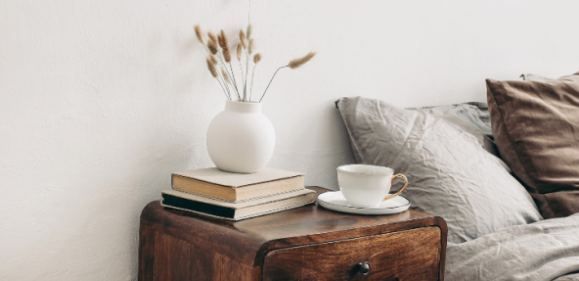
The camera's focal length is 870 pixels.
From the camera, how far is the white ceramic vase at (241, 138), in centimeters? Roughly is fine. Answer in a sentence.

The camera's distance to the white ceramic vase at (241, 138) comes out to 144 cm.

Compute the depth of the hardcover book at (237, 208) in camera coordinates. Report lengths in centimeters. Roughly is fine. Answer in a sentence.

The hardcover book at (237, 208) lies at roughly 133 cm from the camera.

closest to cam between the gray linen pillow at (439, 167) and the white teacup? Answer in a sentence.

Between the white teacup and the gray linen pillow at (439, 167), the nearer to the camera turns out to be the white teacup.

I'd like the distance from the camera to the dried flower arrangement. Report lengths in centimeters. Roughly is fine. Tell me briefly.

The depth of the dried flower arrangement is 149 cm.

Say the depth of the white saucer. Report lengths in centimeters. Roughly is fine. Answer in a sentence.

The camera is separated from the white saucer by 141 cm.

Depth estimate for point (80, 159), please. Report lengths in centimeters. Roughly is fine. Tell me briefly.

Along the camera's viewing axis, point (80, 159) is 143 cm out.

